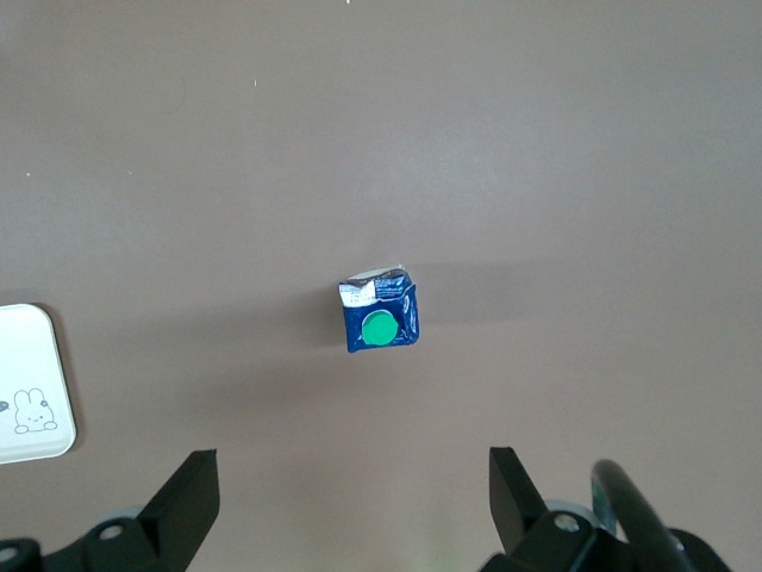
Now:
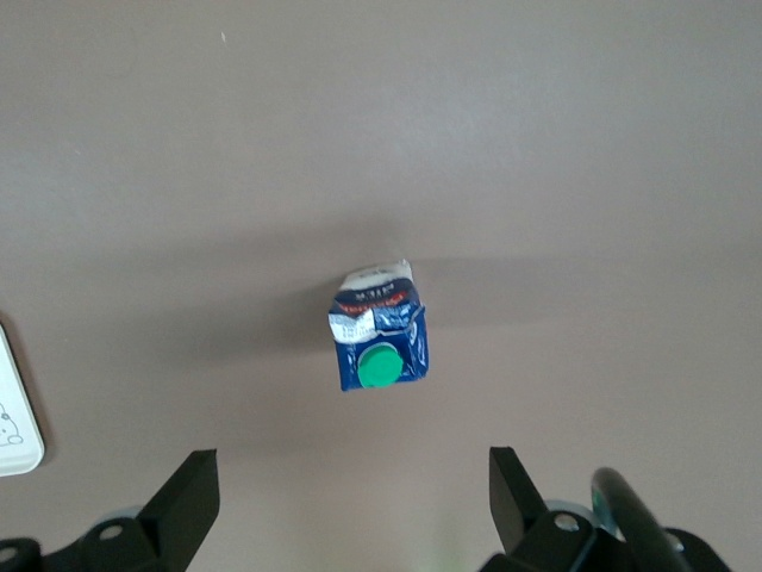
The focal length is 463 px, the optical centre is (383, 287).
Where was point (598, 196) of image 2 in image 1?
[562, 211]
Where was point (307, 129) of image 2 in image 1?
[321, 155]
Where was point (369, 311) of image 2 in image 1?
[371, 282]
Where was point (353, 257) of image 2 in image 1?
[356, 263]
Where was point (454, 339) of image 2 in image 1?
[443, 335]
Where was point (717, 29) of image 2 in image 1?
[647, 80]
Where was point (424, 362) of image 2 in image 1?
[415, 331]
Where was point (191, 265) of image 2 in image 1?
[218, 268]
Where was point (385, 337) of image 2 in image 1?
[383, 304]
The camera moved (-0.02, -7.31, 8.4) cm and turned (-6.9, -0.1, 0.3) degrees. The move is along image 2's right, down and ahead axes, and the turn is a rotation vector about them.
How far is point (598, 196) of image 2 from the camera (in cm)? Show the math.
In image 1: (562, 211)
Lens distortion: small
Without the rotation = (562, 211) rotated by (6.9, 0.1, -0.3) degrees = (567, 151)
Parallax in y = 151 - 196 = -45 px
Pixels from centre = 151 - 287 = -136 px
Depth = (focal length × move down - pixels from centre × move ahead) / parallax = (463 × (-7.31) - (-136) × 8.4) / (-45) = (-3384.53 - (-1142.4)) / (-45) = -2242.13 / (-45) = 49.8 cm
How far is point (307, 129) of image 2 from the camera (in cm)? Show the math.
In image 1: (321, 155)
Lens distortion: small
Without the rotation = (321, 155) rotated by (6.9, 0.1, -0.3) degrees = (318, 93)
Parallax in y = 93 - 129 = -36 px
Pixels from centre = 93 - 287 = -194 px
Depth = (focal length × move down - pixels from centre × move ahead) / parallax = (463 × (-7.31) - (-194) × 8.4) / (-36) = (-3384.53 - (-1629.6)) / (-36) = -1754.93 / (-36) = 48.7 cm
